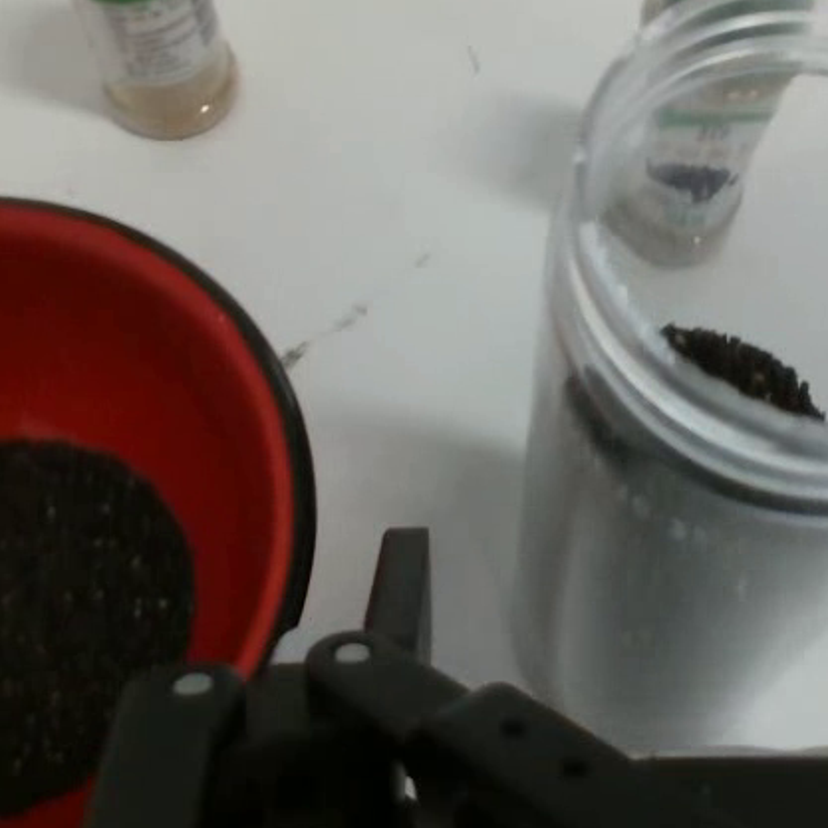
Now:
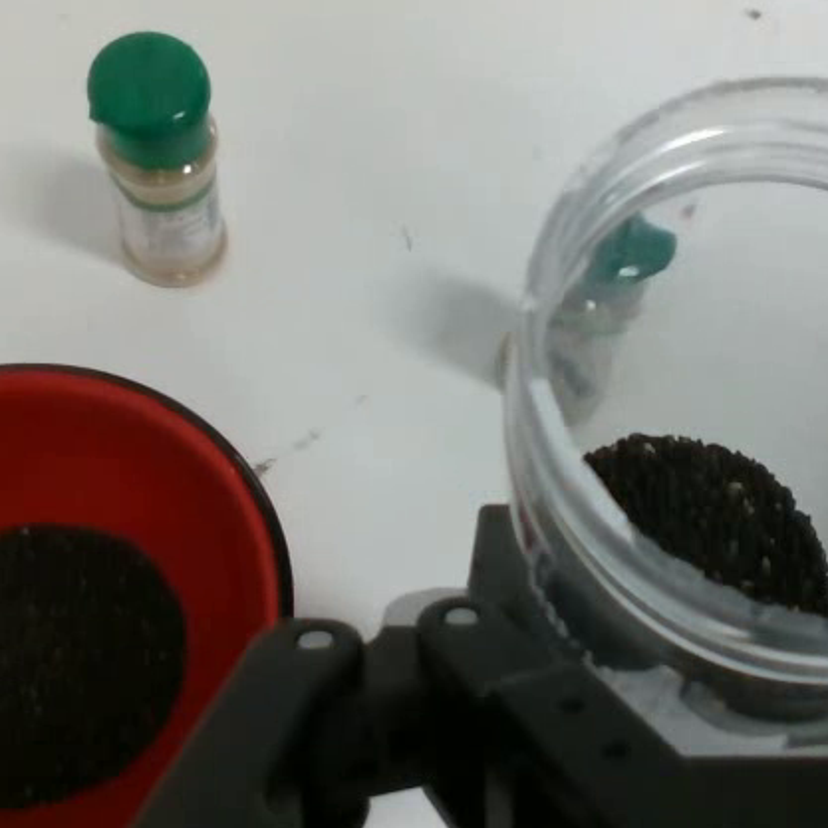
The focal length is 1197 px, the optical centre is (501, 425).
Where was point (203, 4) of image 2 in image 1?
out of view
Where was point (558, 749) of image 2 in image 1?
on the gripper
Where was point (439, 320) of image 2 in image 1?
[522, 156]
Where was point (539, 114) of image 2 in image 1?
out of view
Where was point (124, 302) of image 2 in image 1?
[109, 163]
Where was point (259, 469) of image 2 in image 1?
[288, 358]
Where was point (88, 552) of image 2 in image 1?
[57, 472]
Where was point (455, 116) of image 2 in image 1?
out of view
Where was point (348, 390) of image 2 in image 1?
[404, 251]
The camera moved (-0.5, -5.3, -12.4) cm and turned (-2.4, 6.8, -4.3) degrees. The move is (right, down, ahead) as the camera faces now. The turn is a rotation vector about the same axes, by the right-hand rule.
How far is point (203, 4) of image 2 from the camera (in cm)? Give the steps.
In image 1: out of view, so can't triangulate
Estimated depth: about 50.4 cm
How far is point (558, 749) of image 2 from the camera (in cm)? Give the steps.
In image 1: it moves with the camera, so can't triangulate
Estimated depth: about 10.8 cm
